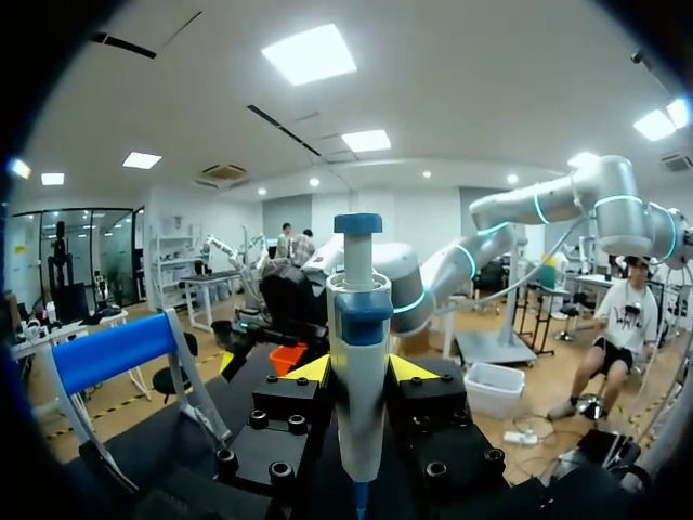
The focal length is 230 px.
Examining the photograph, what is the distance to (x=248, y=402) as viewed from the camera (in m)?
0.454

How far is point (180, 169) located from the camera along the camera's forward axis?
277.8 centimetres

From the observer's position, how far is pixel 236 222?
17.543ft

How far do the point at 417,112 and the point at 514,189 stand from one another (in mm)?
3886

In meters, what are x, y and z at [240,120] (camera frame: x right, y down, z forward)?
(-1.319, -1.703, 1.955)

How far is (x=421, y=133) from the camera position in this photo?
8.557 ft

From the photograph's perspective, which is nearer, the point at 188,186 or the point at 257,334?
the point at 257,334

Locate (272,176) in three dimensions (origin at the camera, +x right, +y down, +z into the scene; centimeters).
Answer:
(-166.0, -185.4, 402.2)

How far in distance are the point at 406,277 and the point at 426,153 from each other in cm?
366.3

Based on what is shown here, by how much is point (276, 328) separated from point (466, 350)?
7.269 ft

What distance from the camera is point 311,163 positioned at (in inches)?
147.29

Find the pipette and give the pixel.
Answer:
(358, 358)

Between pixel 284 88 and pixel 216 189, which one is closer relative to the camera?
pixel 284 88

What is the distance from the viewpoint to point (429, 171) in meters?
3.932

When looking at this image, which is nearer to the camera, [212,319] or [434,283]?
[434,283]

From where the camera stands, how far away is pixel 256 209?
6.084m

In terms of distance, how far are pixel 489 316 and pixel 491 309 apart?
40.6 cm

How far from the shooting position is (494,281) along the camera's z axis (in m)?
3.385
